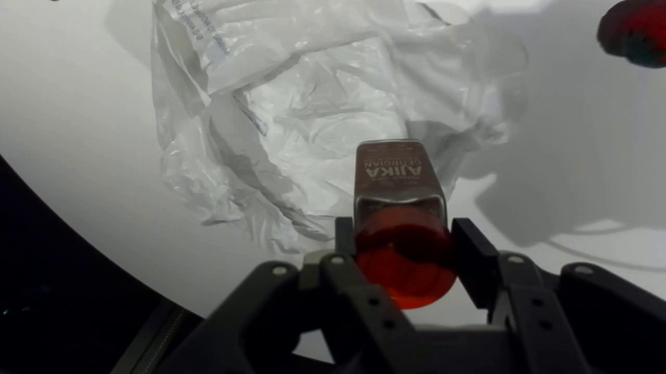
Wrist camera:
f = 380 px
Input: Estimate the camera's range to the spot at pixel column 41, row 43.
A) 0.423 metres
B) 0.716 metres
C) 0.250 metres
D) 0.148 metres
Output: A) 0.423 metres
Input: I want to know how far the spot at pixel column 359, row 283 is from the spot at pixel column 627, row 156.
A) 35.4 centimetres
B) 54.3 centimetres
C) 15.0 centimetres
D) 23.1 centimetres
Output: A) 35.4 centimetres
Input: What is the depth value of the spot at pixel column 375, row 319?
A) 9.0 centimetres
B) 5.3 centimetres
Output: A) 9.0 centimetres
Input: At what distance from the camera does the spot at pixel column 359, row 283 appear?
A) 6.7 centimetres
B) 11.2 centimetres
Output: B) 11.2 centimetres
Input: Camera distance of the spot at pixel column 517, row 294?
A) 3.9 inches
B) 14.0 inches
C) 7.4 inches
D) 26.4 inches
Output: A) 3.9 inches
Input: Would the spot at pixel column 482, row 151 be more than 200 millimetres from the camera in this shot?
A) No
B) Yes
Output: B) Yes
